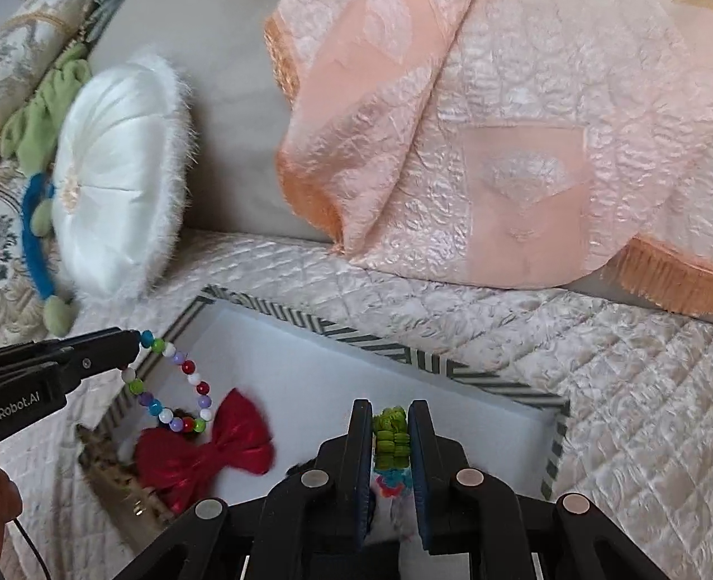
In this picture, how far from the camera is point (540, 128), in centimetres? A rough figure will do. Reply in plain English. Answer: From where the picture was taken, point (540, 128) is about 20cm away.
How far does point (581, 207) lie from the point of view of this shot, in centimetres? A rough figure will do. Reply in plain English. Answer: Relative to the camera, point (581, 207) sits at a depth of 20cm.
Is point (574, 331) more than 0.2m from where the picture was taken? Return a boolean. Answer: true
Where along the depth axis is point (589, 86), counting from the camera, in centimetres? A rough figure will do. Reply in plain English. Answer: Relative to the camera, point (589, 86) sits at a depth of 16cm.
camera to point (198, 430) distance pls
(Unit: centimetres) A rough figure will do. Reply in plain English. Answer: From the viewpoint of this photo, point (198, 430) is 24cm away.
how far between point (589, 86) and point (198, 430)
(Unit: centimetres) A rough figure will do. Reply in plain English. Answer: The distance of point (589, 86) from point (198, 430) is about 38cm.
